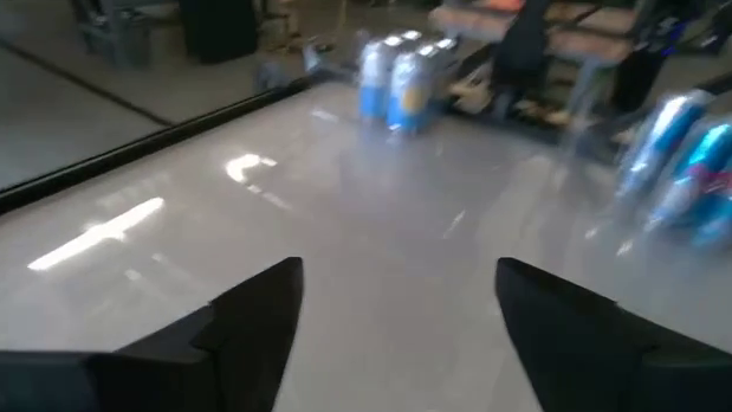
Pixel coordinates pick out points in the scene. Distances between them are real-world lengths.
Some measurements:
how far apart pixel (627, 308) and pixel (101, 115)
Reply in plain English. Just about 9.1 feet.
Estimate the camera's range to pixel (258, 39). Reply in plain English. 12.5 feet or so.
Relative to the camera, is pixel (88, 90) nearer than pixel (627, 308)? no
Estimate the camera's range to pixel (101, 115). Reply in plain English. Pixel (101, 115) sits about 7.6 feet away.
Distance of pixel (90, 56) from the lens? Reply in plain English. Around 10.2 feet.
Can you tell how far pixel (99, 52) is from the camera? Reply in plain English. Its depth is about 10.6 feet.
